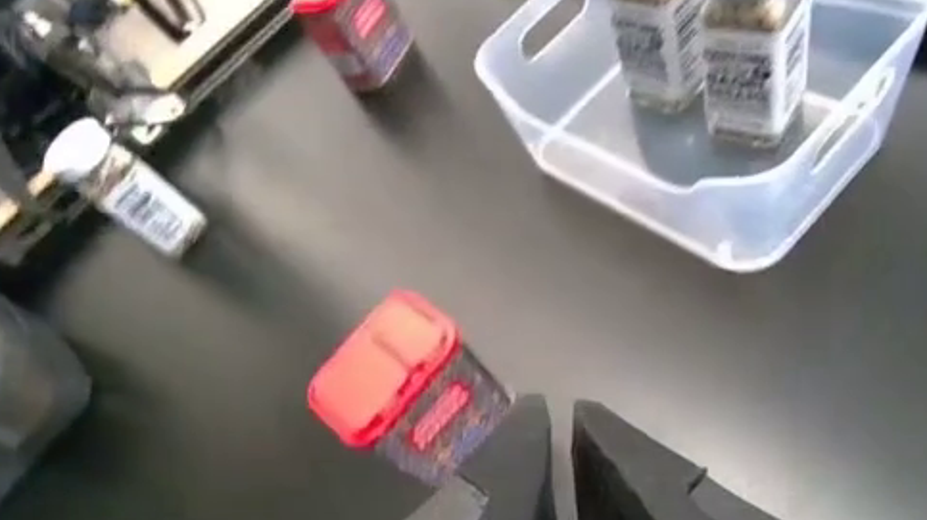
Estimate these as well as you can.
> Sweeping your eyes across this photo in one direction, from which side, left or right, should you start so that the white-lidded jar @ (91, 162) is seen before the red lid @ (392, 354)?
left
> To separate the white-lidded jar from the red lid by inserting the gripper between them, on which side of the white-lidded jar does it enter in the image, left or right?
right
